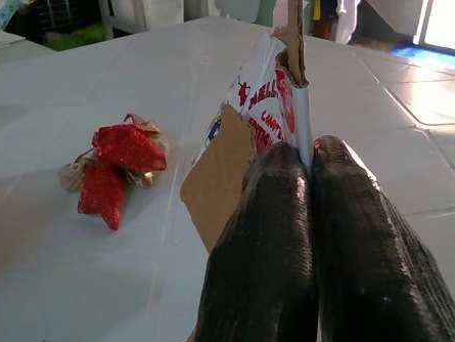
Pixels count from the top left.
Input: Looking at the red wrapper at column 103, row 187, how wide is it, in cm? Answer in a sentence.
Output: Measured across, the red wrapper at column 103, row 187 comes to 2.6 cm.
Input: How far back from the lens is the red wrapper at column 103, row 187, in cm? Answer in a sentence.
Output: From the viewpoint of this photo, the red wrapper at column 103, row 187 is 26.2 cm away.
